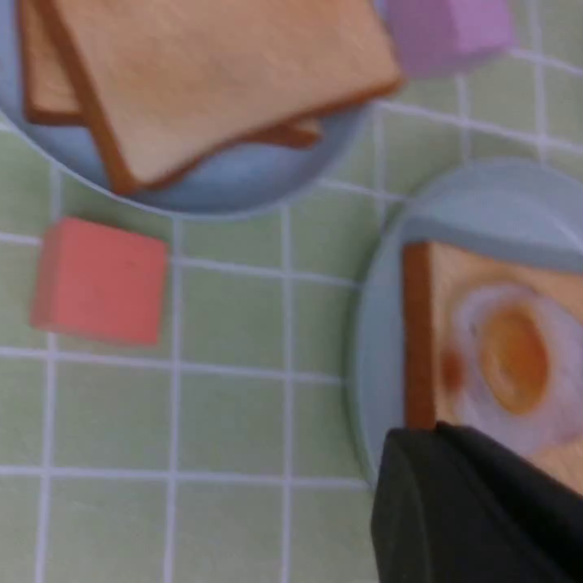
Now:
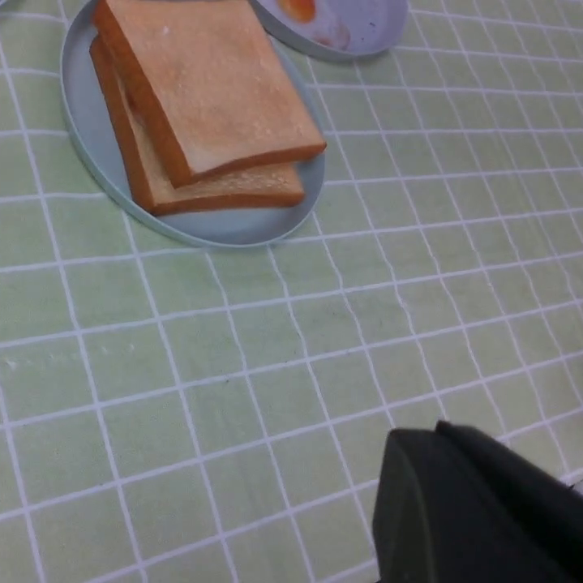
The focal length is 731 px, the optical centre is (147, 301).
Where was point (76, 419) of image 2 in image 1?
out of view
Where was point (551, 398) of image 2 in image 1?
out of view
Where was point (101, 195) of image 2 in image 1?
[361, 481]
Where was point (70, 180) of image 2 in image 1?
[328, 451]
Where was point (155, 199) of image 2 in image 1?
hidden
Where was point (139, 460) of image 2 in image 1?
out of view
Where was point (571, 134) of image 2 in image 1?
out of view
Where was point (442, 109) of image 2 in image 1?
out of view
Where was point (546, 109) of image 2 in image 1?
out of view
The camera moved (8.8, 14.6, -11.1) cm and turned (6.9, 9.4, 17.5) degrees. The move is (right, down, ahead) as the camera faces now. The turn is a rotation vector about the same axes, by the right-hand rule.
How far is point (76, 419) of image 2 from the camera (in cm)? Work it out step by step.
In image 1: out of view, so can't triangulate
Depth by eye ≈ 36.0 cm
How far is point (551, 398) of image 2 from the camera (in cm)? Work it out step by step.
In image 1: out of view, so can't triangulate
Depth by eye ≈ 53.3 cm
